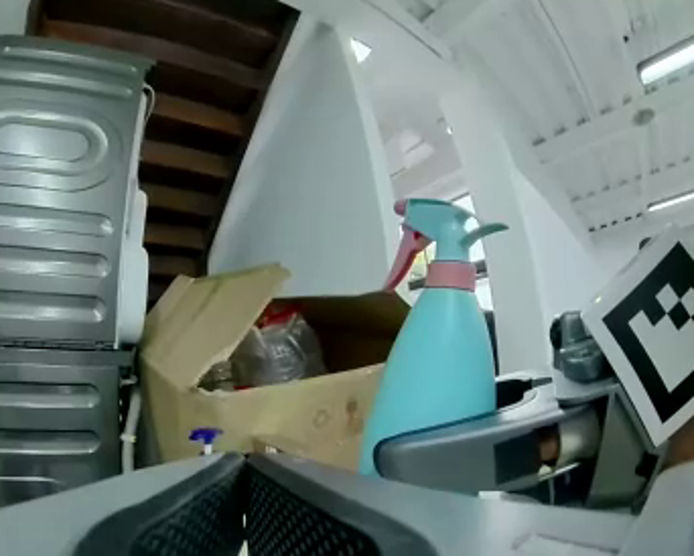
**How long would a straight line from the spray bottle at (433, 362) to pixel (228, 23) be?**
169cm

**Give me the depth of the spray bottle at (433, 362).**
17cm

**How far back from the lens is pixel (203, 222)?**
186cm

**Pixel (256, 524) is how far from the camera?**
8cm

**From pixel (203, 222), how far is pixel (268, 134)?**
70cm

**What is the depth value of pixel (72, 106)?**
48cm

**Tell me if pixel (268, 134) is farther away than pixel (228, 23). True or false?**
True

